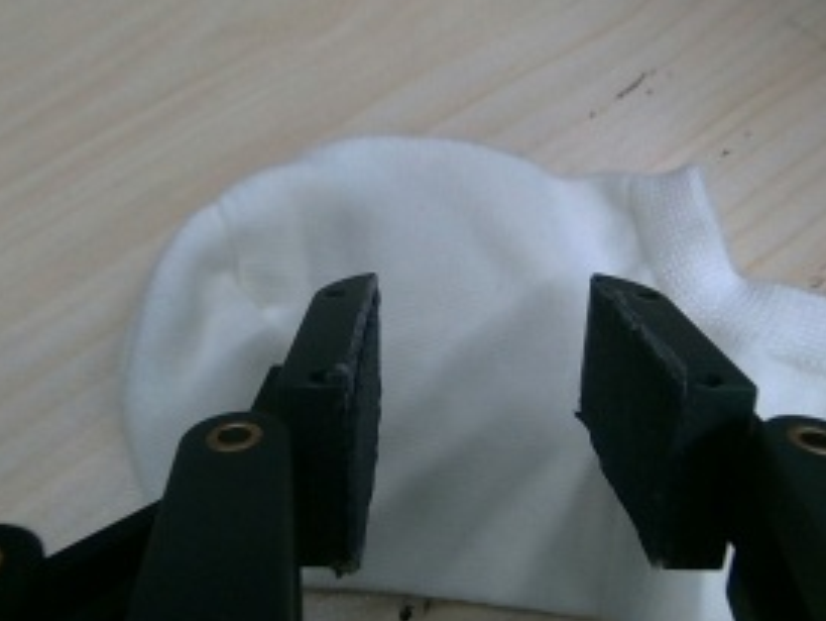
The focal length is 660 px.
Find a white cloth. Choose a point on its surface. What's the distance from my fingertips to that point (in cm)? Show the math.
Where the fingertips would meet: pixel (482, 328), depth ~ 11.4 cm
White cloth: pixel (482, 234), depth ~ 13.2 cm
Ahead = object depth - fingertip depth = 13.2 - 11.4 = 1.8 cm
Right of the fingertips ~ 0.2 cm
Down from the fingertips ~ -1.8 cm
Distance = sqrt(ahead**2 + right**2 + down**2) = sqrt(1.8**2 + 0.2**2 + (-1.8)**2) = 2.6 cm
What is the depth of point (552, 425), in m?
0.122
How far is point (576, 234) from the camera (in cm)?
13.2
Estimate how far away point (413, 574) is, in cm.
11.4
